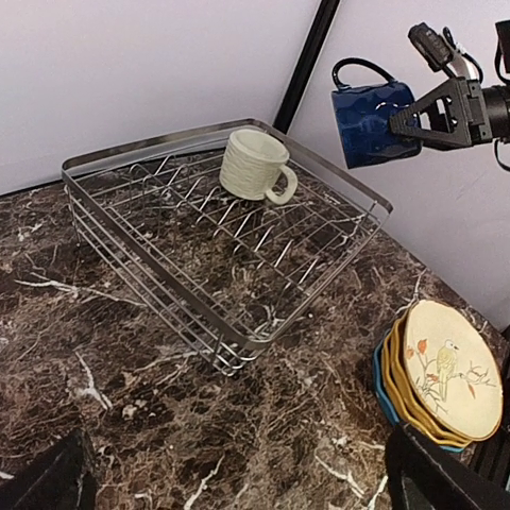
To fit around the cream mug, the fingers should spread 12cm.
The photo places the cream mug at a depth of 54cm.
